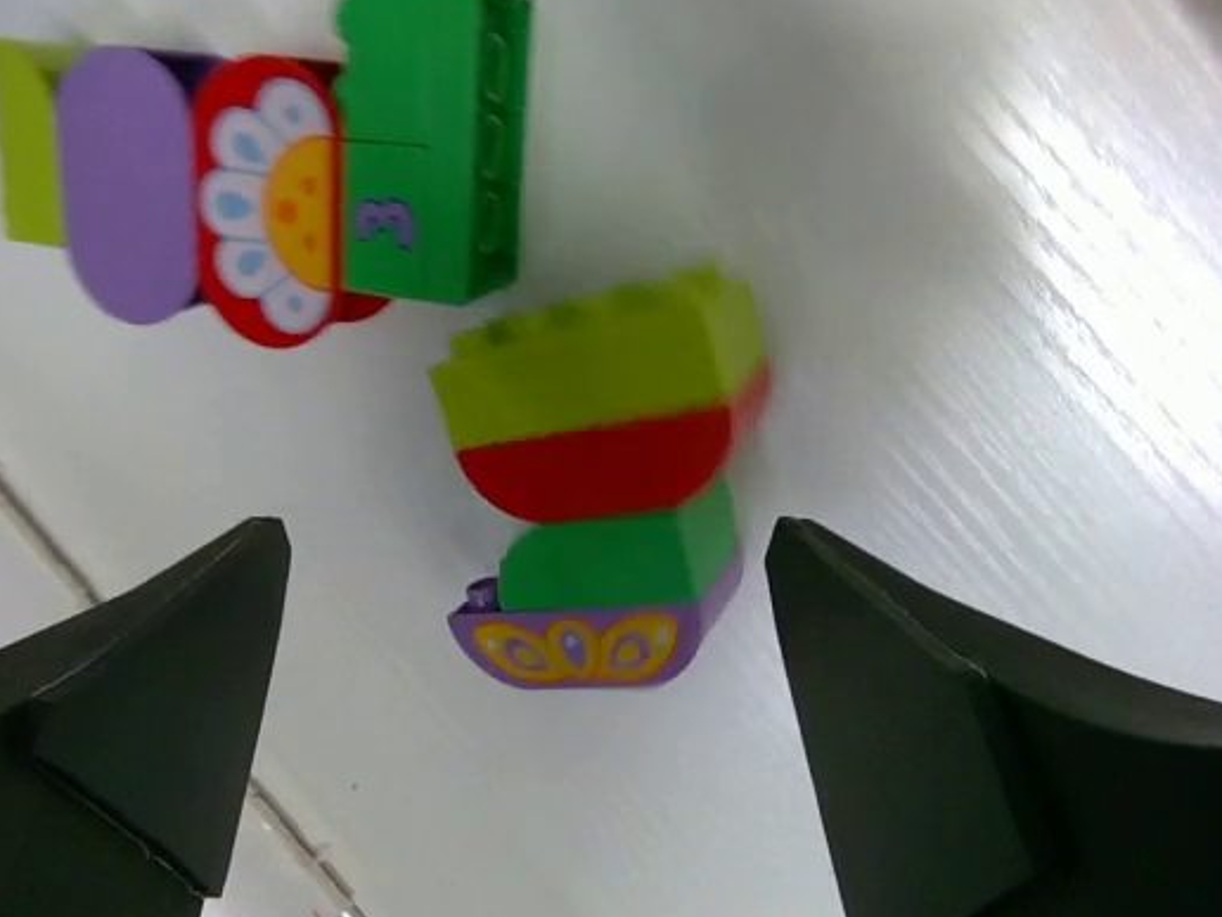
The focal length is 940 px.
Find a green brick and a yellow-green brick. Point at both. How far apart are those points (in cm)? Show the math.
Green brick: pixel (654, 558), depth: about 18.5 cm
Yellow-green brick: pixel (638, 351), depth: about 17.5 cm
Offset across the image: about 4.1 cm
Depth offset = 18.5 - 17.5 = 1.0 cm
Total distance = sqrt(offset across the image^2 + depth offset^2) = sqrt(4.1^2 + 1.0^2) = 4.2 cm
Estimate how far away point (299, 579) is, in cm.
26.7
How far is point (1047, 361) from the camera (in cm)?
18.7
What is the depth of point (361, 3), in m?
0.181
